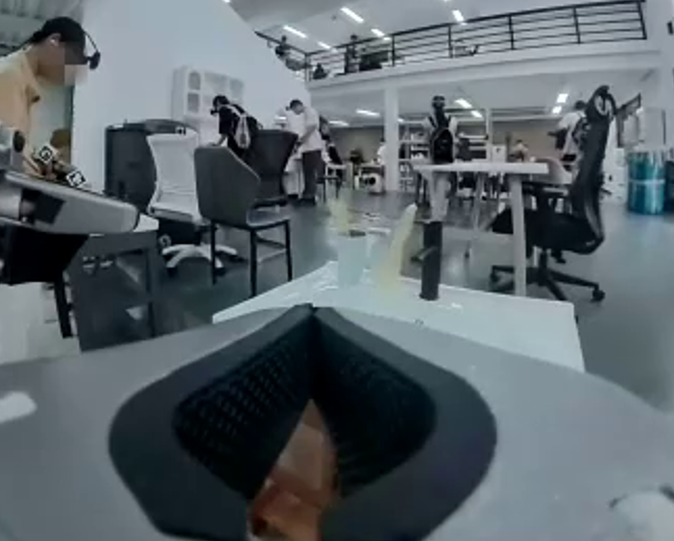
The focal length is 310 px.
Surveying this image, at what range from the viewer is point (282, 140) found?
2.130 meters

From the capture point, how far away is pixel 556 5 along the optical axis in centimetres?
344.7

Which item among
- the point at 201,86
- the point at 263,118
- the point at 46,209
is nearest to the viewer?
the point at 46,209

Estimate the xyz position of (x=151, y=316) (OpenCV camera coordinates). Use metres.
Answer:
(-0.812, 0.246, 1.334)

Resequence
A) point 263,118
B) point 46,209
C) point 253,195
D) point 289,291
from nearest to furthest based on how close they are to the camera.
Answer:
1. point 46,209
2. point 289,291
3. point 253,195
4. point 263,118

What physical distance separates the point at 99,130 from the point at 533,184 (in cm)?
327.3

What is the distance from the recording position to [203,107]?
3241 mm

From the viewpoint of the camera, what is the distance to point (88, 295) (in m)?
1.216

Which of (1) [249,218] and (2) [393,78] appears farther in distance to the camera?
(2) [393,78]

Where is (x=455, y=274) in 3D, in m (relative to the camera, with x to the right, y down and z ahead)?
(0.768, 0.050, 2.067)

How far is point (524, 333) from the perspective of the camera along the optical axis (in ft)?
1.797

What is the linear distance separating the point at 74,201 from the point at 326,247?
2549mm

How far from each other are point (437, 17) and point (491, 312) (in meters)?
6.476

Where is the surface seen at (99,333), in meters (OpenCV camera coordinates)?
(-1.147, 0.386, 1.394)

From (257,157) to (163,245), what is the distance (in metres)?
0.920

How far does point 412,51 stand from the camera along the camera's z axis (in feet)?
16.436

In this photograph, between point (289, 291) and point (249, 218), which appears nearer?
point (289, 291)

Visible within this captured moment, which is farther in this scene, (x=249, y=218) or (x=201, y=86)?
(x=201, y=86)

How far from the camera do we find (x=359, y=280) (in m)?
0.787

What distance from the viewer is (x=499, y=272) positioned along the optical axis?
6.452 ft

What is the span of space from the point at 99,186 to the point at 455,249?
3.069 metres

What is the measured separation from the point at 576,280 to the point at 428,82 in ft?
15.547

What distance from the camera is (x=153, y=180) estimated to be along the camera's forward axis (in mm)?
1945
